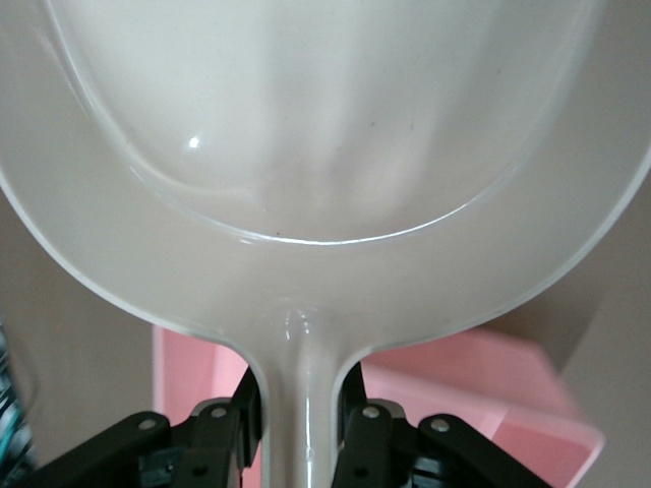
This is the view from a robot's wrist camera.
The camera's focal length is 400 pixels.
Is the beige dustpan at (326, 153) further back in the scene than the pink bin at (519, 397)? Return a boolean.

false

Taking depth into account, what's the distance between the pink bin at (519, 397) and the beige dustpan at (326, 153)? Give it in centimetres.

about 21.7 cm

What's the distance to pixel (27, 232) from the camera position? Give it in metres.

about 0.411 m

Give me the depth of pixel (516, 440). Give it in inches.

about 13.6 in

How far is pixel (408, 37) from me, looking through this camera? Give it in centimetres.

about 14.4 cm

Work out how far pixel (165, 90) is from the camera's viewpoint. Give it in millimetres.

about 156 mm

